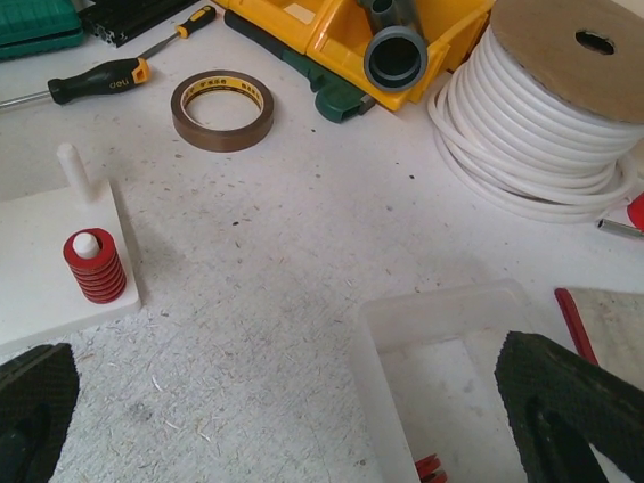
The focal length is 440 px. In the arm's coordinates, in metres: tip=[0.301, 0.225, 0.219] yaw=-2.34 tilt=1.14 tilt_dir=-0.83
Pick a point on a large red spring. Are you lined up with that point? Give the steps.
Large red spring: at (90, 252)
Spot straight below the gripper: (240, 481)
Offset right in the picture ≈ -0.101 m
Offset up in the picture ≈ 0.111 m
Picture right, in the arm's axes = (cos(yaw), sin(yaw)) = (cos(-2.34), sin(-2.34)) = (-0.696, -0.718)
Picture up, in the arm's axes = (-sin(yaw), cos(yaw)) = (0.718, -0.696)
Move = offset right × picture right + offset up × picture up = -0.101 × (-0.696, -0.718) + 0.111 × (0.718, -0.696) = (0.150, -0.005) m
Goal = tip + move = (0.301, 0.225) + (0.150, -0.005) = (0.451, 0.220) m
Length of the move = √(0.150² + (-0.005)²) = 0.150 m
Lined up (within 0.02 m)? 0.150 ≥ 0.02, so no
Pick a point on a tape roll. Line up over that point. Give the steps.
Tape roll: at (204, 138)
Spot straight below the gripper: (240, 481)
Offset right in the picture ≈ -0.048 m
Offset up in the picture ≈ 0.264 m
Picture right, in the arm's axes = (cos(yaw), sin(yaw)) = (cos(-2.34), sin(-2.34)) = (-0.696, -0.718)
Picture up, in the arm's axes = (-sin(yaw), cos(yaw)) = (0.718, -0.696)
Move = offset right × picture right + offset up × picture up = -0.048 × (-0.696, -0.718) + 0.264 × (0.718, -0.696) = (0.223, -0.149) m
Goal = tip + move = (0.301, 0.225) + (0.223, -0.149) = (0.524, 0.076) m
Length of the move = √(0.223² + (-0.149)²) = 0.268 m
Lined up to begin with (within 0.02 m)? 0.268 ≥ 0.02, so no
